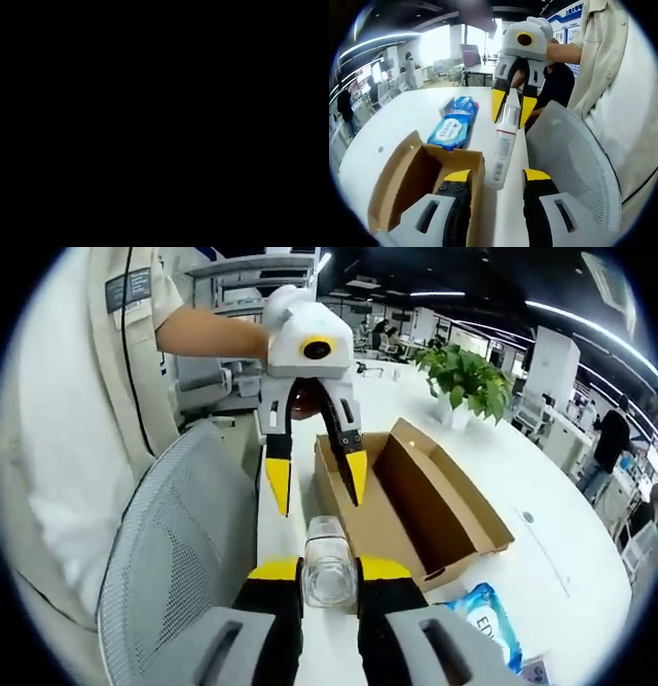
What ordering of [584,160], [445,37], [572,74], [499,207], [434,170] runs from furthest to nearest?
[445,37] > [572,74] > [434,170] > [499,207] > [584,160]

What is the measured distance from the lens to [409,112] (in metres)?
0.488

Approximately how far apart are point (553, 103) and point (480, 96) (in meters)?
0.455

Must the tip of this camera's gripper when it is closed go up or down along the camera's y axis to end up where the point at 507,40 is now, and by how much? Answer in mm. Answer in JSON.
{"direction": "up", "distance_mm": 182}

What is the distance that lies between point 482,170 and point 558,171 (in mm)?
183

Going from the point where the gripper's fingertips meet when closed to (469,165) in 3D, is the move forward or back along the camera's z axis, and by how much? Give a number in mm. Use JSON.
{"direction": "forward", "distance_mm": 115}

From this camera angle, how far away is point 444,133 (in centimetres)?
31.6

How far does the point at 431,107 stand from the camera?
20.72 inches

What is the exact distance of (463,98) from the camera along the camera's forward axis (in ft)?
1.546

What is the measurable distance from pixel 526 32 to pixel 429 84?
4.686 m

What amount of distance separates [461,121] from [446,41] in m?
5.097

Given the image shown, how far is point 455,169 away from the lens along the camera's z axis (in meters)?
0.257

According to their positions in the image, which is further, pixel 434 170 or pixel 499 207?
pixel 434 170

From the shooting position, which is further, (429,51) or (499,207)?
(429,51)

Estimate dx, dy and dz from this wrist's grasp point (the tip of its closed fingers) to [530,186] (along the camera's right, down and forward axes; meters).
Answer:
(0.028, 0.000, -0.052)

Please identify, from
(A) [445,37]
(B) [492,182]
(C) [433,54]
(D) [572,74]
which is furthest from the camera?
(C) [433,54]

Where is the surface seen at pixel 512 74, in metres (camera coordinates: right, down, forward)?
(0.025, -0.081, 0.171)

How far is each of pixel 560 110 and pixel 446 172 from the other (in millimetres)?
357

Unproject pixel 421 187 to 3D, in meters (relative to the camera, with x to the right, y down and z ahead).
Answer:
(-0.180, 0.154, 0.174)

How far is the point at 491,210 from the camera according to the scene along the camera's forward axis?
181mm

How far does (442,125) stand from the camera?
345mm

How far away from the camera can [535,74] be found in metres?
0.162

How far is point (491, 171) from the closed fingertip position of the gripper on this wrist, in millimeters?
15

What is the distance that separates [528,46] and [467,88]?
2.254 ft

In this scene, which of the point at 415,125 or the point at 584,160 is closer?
the point at 584,160

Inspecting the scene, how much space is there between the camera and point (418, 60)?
339.2 centimetres

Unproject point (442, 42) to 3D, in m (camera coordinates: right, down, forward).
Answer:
(-2.409, -3.526, 3.369)
